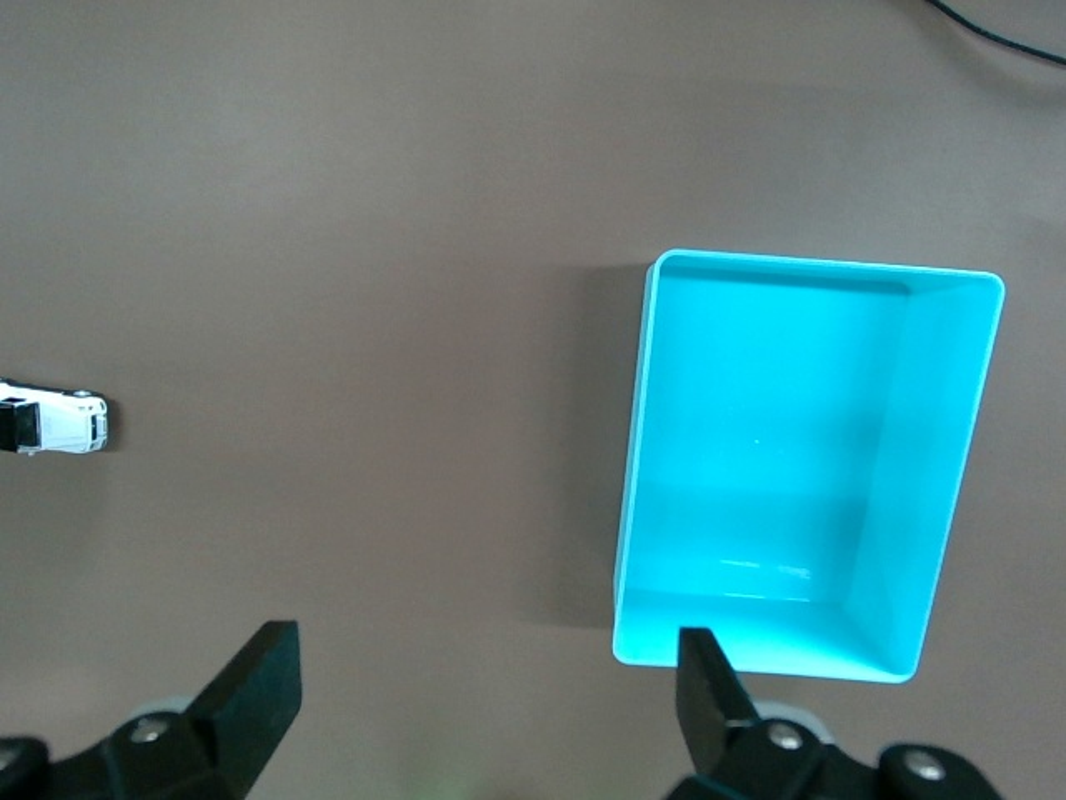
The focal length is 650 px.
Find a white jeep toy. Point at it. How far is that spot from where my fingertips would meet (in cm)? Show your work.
Where the fingertips would meet: at (494, 637), depth ~ 16.4 cm
White jeep toy: at (42, 417), depth ~ 54.0 cm
Forward = object depth - fingertip depth = 54.0 - 16.4 = 37.6 cm
Right of the fingertips ~ -40.8 cm
Down from the fingertips ~ -4.7 cm
Straight-line distance = sqrt(forward**2 + right**2 + down**2) = sqrt(37.6**2 + (-40.8)**2 + (-4.7)**2) = 55.7 cm
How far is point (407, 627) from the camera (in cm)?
61.7
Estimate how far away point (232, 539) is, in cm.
60.1
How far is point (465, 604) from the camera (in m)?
0.611
